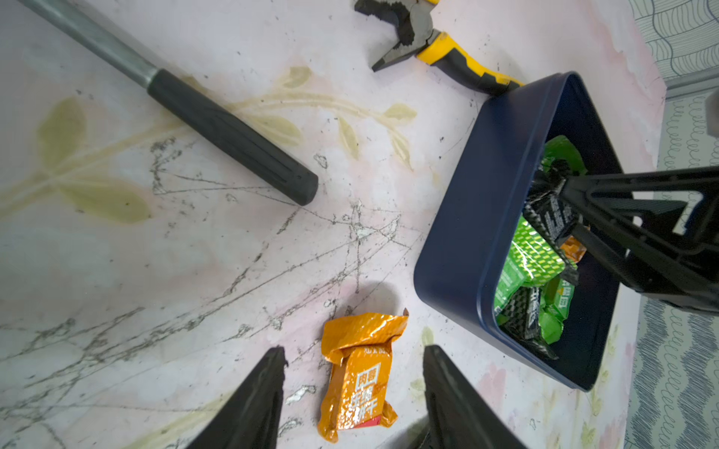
Horizontal direction for moving the orange packet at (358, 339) to the navy storage box at (548, 109)? (left/right)
Right.
Would moving the black-gripped handle left or right bring it to the horizontal centre of the image?
Right.
in the photo, does the black-gripped handle have to go down or up to get to the orange packet?
Down.
To put the orange packet at the navy storage box at (548, 109), which way in the frame must it move? Answer with up or down.
Up.
